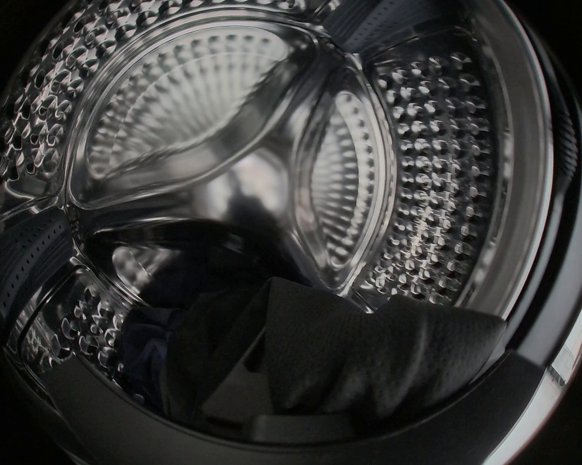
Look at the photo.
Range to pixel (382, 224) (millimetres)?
About 257 mm.
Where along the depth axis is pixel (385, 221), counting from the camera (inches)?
About 10.0 in from the camera.
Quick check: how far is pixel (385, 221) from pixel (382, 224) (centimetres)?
They're about 0.7 cm apart.
